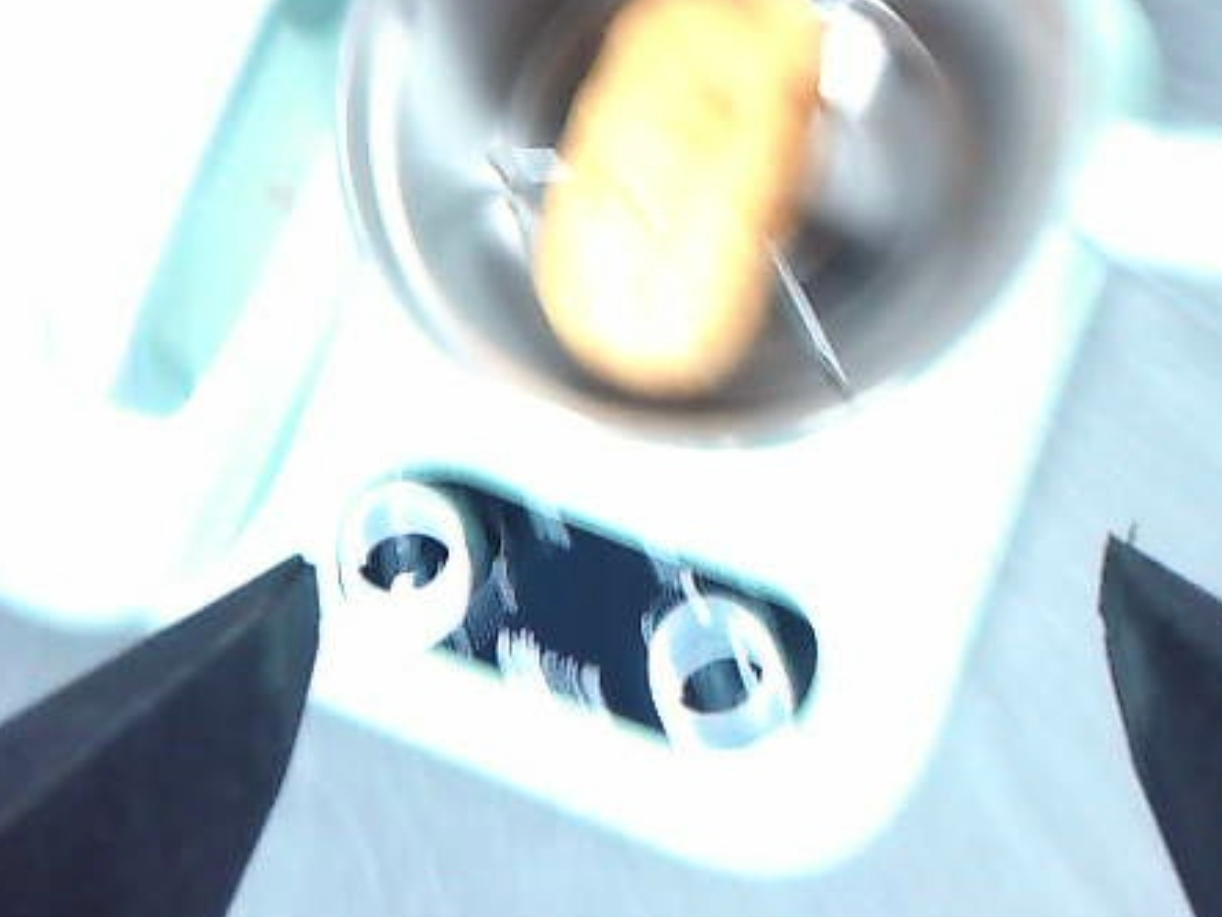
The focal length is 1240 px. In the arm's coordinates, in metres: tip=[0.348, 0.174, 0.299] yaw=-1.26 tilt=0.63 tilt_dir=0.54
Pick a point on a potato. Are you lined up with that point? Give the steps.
Potato: at (683, 147)
Where the gripper would land if lowered straight down: (831, 595)
Offset right in the picture ≈ -0.025 m
Offset up in the picture ≈ 0.091 m
Picture right, in the arm's axes = (cos(yaw), sin(yaw)) = (cos(-1.26), sin(-1.26)) = (0.306, -0.952)
Picture up, in the arm's axes = (-sin(yaw), cos(yaw)) = (0.952, 0.306)
Move = offset right × picture right + offset up × picture up = -0.025 × (0.306, -0.952) + 0.091 × (0.952, 0.306) = (0.079, 0.052) m
New position = tip + move = (0.348, 0.174) + (0.079, 0.052) = (0.427, 0.226) m
Distance to move = √(0.079² + 0.052²) = 0.095 m
Lined up (within 0.02 m)? 0.095 ≥ 0.02, so no
